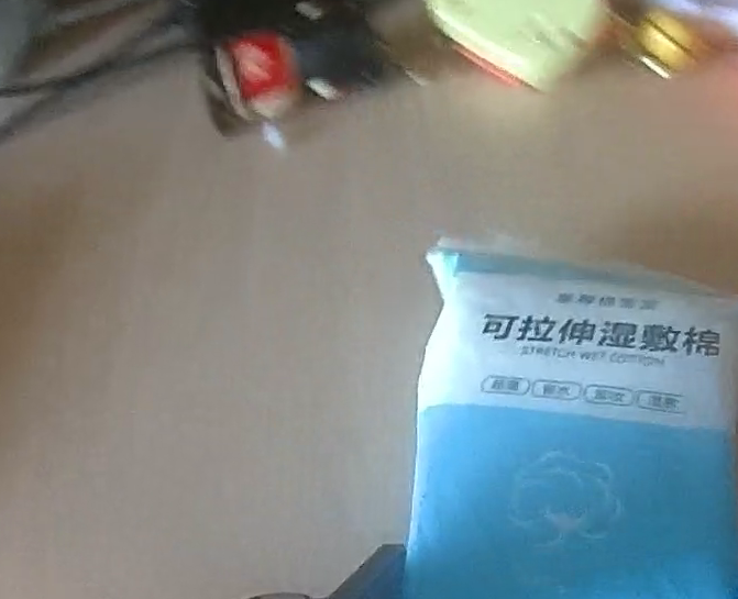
Query: In this picture, how far from the camera is the spot at pixel column 229, row 240?
Result: The spot at pixel column 229, row 240 is at a depth of 26 cm.
Query: The spot at pixel column 478, row 347 — depth?
Result: Relative to the camera, the spot at pixel column 478, row 347 sits at a depth of 14 cm.
Query: the spot at pixel column 68, row 164 or the spot at pixel column 65, row 392 nearer to camera
Result: Comparing how far the spot at pixel column 68, row 164 and the spot at pixel column 65, row 392 are from the camera, the nearer is the spot at pixel column 65, row 392.
Query: Depth reading at the spot at pixel column 434, row 162?
Result: The spot at pixel column 434, row 162 has a depth from the camera of 27 cm.
Query: Going by depth from the camera, is the spot at pixel column 475, row 414 the nearer one relative to the spot at pixel column 205, row 388? Answer yes or no.
Result: Yes
Query: Please give distance of the spot at pixel column 229, row 240 from the spot at pixel column 68, row 164.
Result: The Euclidean distance from the spot at pixel column 229, row 240 to the spot at pixel column 68, row 164 measures 10 cm.
